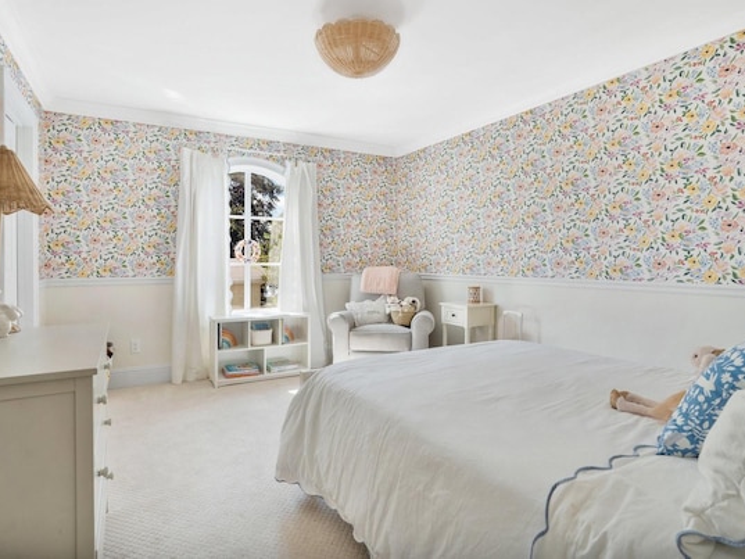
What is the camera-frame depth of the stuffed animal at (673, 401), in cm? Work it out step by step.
Opposite edges: (610, 404), (724, 349)
True size across the line of sight ≈ 41.9 cm
Size in the image = √((724 - 610)² + (404 - 349)²) = 127 px
Focal length ≈ 440 px
Depth = focal length · true size / size in the image = 440 · 41.9 / 127 = 145.2 cm
